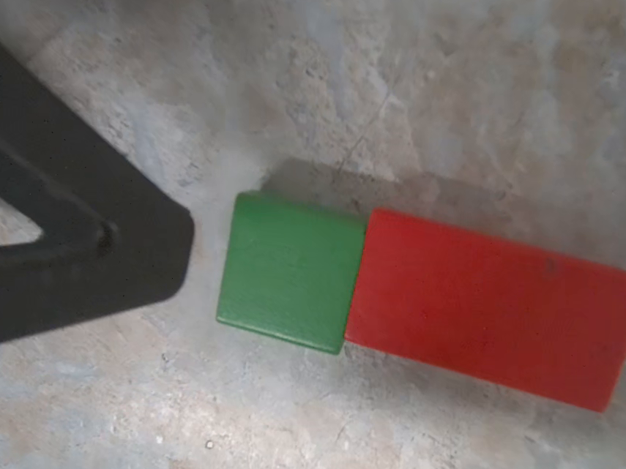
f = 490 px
i need the depth for the red rectangular block seen at 497,306
Roughly is fine.
about 0.11 metres
Quick check: width of the green square block seen at 291,271? Roughly is fine.
about 0.03 metres
Give me the depth of the green square block seen at 291,271. Roughly is fine.
about 0.11 metres
